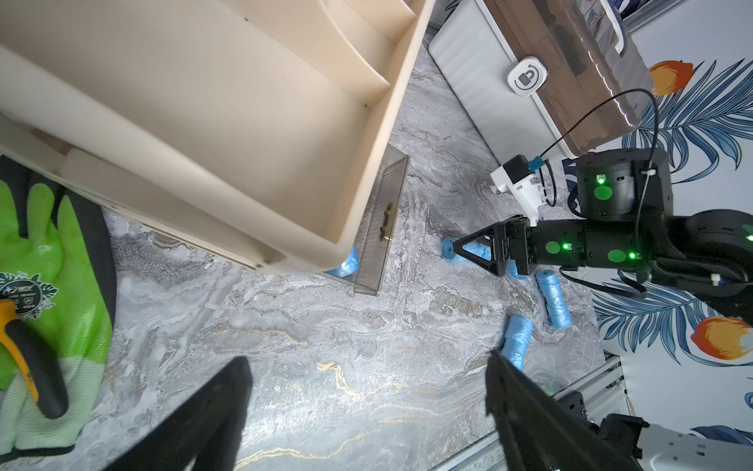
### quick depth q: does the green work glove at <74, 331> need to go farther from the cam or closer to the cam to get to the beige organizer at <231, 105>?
Closer

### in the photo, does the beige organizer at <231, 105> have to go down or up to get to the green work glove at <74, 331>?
Down

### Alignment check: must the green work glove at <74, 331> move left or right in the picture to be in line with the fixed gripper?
Right

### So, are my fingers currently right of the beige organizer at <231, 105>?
Yep

